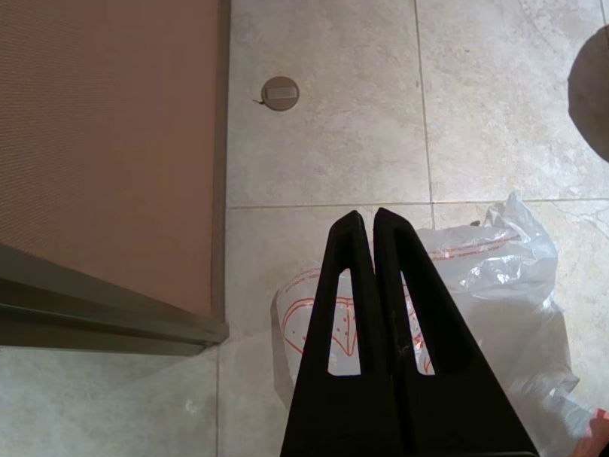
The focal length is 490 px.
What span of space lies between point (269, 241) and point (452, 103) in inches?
13.77

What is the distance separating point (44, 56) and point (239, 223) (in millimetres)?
436

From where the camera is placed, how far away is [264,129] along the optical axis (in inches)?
29.09

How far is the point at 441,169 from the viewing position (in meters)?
0.71

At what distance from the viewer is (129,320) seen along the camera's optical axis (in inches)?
13.68

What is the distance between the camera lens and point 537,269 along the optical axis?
22.84 inches

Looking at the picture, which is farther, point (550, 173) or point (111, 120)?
point (550, 173)

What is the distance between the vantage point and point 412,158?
72.2 cm

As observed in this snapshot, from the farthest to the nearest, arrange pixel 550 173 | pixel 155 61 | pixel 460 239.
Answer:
pixel 550 173 > pixel 460 239 > pixel 155 61

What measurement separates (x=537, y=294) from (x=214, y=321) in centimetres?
39.3

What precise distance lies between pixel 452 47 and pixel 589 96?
0.22 m

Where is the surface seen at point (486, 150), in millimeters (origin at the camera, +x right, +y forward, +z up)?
(270, 722, 115)

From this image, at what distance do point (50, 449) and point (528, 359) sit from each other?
0.60 metres

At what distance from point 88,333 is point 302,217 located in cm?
38.6

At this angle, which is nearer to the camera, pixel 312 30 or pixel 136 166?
pixel 136 166

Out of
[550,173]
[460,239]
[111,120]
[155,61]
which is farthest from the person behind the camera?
[550,173]

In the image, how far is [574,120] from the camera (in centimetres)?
73.2

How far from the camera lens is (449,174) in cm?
71.3

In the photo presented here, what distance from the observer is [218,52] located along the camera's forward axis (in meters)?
0.70

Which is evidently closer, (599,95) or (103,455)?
(103,455)

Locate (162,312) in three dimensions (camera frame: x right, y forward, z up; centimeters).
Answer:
(-11.4, 39.6, -6.8)

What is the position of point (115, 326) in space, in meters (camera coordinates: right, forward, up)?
(-0.143, 0.371, -0.074)

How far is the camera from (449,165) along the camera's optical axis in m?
0.72
